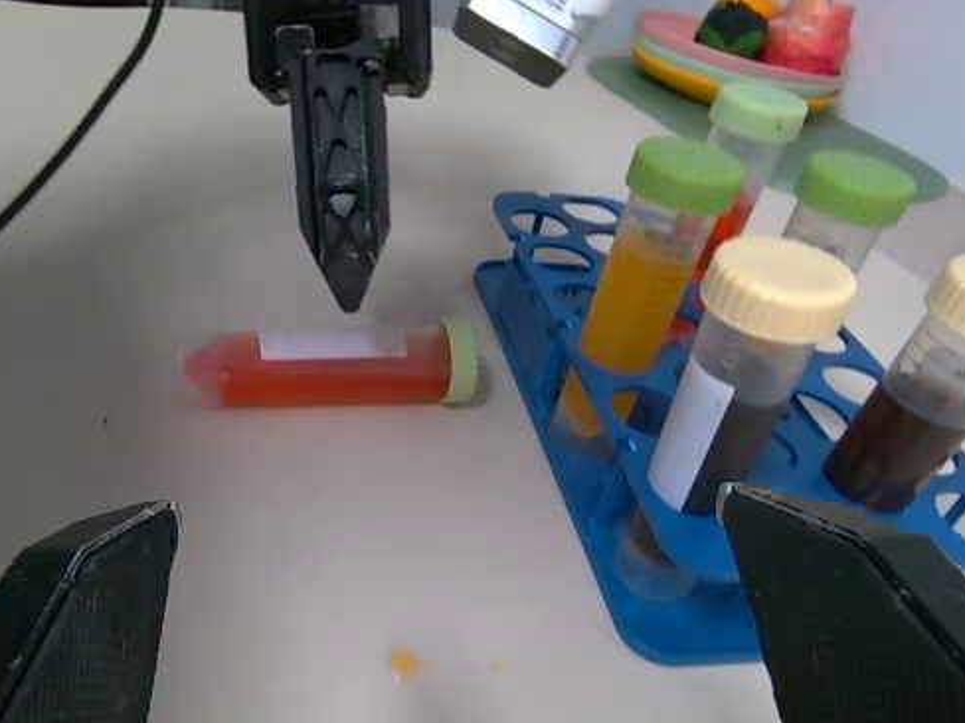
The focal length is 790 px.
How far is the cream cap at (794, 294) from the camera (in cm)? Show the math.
Real span: about 3.2 cm
Edges: (710, 267), (847, 312)
Span in the image = sqrt((847 - 710)^2 + (312 - 267)^2) = 144 px
Depth = focal length * real span / span in the image = 790 * 3.2 / 144 = 17.6 cm
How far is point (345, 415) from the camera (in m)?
0.311
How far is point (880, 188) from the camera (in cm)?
24.3
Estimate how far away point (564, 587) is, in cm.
26.0
